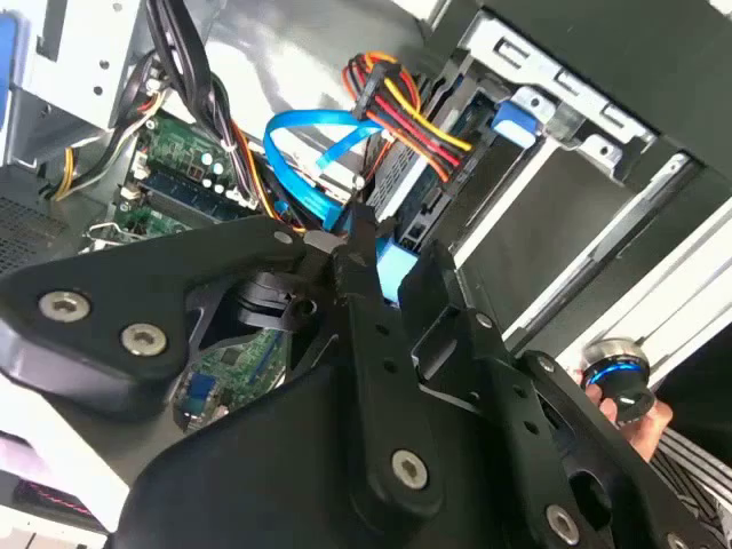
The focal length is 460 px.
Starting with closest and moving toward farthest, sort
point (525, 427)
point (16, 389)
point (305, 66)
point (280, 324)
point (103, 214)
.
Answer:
point (16, 389), point (525, 427), point (280, 324), point (305, 66), point (103, 214)

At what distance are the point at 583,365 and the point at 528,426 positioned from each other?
16.44 inches

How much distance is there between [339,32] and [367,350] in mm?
282

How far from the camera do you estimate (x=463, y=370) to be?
10.7 cm

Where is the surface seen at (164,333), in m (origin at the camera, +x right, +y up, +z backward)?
(-0.031, -0.009, -0.069)

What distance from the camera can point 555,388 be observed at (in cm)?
10.8

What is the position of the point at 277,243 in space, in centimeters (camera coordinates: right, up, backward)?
(-2.1, 0.7, -11.0)

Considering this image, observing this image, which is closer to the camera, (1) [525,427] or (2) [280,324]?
(1) [525,427]

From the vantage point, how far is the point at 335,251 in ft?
0.39

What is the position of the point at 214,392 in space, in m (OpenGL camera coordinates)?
(-0.154, -0.124, -0.465)

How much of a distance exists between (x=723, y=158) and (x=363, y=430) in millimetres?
187

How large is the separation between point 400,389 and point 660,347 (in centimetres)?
47.9

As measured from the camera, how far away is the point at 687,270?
40.3 centimetres

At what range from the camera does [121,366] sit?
61 millimetres

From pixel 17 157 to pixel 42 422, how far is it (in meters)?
0.18

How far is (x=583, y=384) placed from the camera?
1.447 feet

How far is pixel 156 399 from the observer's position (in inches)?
2.56

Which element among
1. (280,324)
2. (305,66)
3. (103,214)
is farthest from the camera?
(103,214)

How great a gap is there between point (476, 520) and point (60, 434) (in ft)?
0.20

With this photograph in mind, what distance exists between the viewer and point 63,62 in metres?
0.16

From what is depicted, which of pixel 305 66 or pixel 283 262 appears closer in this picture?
pixel 283 262

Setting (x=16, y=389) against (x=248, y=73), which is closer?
(x=16, y=389)

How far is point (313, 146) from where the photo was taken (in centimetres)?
34.3
